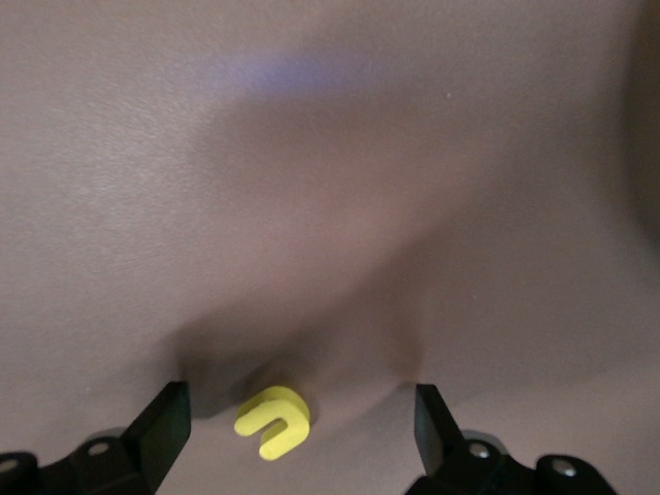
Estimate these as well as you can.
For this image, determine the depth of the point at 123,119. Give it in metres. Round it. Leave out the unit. 0.12
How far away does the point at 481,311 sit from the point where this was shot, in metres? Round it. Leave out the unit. 0.15
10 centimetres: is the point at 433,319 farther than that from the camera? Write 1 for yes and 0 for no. 1
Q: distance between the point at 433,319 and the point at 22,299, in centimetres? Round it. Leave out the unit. 15
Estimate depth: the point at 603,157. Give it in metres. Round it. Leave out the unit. 0.13
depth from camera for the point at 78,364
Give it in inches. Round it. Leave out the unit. 6
